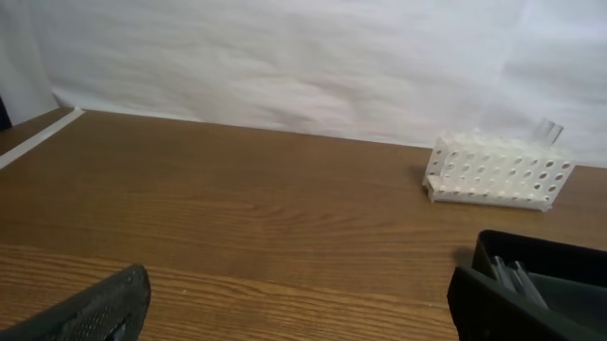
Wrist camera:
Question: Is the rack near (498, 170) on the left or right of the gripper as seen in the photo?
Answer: Right

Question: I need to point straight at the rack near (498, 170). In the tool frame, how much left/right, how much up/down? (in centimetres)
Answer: Right 26.4 centimetres, down 11.8 centimetres

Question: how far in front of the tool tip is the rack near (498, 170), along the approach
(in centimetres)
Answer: Around 33.5 centimetres

